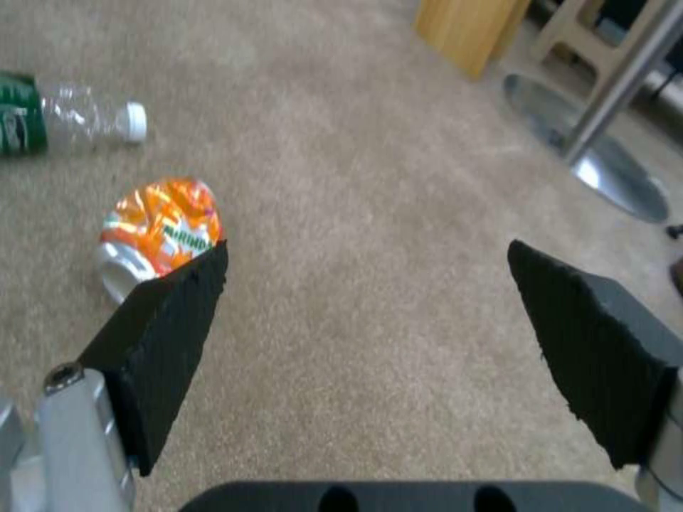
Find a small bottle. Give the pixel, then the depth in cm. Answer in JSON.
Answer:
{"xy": [67, 121], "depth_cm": 35.6}

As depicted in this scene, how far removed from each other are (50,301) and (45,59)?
0.954 ft

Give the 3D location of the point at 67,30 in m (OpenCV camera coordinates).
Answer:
(-0.381, -0.235, 0.477)

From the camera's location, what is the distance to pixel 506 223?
2.116 feet

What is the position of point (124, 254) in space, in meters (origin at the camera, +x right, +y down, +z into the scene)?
(-0.175, -0.001, 0.278)

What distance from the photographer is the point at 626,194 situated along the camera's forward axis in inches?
39.82

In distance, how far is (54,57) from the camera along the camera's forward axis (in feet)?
1.437

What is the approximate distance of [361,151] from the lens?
576 mm

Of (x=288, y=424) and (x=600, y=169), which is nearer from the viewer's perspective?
(x=288, y=424)

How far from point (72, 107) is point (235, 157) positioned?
0.172 m

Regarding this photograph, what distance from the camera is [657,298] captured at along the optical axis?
749 millimetres

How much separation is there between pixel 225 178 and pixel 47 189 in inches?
6.81

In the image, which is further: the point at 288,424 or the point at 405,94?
the point at 405,94

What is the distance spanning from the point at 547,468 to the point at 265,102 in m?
0.534

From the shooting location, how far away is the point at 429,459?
346 mm

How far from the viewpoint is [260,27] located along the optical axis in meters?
0.688

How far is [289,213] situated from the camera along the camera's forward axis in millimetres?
439

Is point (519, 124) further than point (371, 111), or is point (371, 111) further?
point (519, 124)
